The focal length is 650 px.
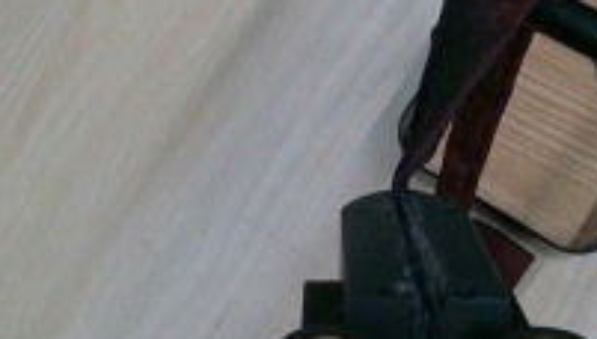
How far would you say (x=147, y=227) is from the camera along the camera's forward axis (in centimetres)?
31.1

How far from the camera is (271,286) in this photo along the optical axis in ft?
0.964

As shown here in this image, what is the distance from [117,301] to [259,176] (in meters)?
0.089

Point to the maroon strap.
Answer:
[479,40]

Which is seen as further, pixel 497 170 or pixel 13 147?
pixel 13 147

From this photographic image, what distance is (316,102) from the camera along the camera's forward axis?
30.8cm

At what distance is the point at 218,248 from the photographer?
0.991ft

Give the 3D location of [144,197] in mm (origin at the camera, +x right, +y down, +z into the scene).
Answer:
(-73, 14, 314)

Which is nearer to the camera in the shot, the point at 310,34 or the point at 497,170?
the point at 497,170

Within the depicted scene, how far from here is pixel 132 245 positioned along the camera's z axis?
1.017 feet

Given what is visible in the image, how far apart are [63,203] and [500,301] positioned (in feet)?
0.914

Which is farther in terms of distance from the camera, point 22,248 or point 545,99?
point 22,248

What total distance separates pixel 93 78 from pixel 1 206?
0.078 metres

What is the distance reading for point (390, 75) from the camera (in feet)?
0.999

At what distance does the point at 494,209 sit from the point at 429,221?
17.6 cm

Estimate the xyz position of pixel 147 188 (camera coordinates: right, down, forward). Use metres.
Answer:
(-0.072, 0.010, 0.315)

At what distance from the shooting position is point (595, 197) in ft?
0.878

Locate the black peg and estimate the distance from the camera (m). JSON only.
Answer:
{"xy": [592, 28], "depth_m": 0.088}

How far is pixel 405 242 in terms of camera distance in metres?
0.098
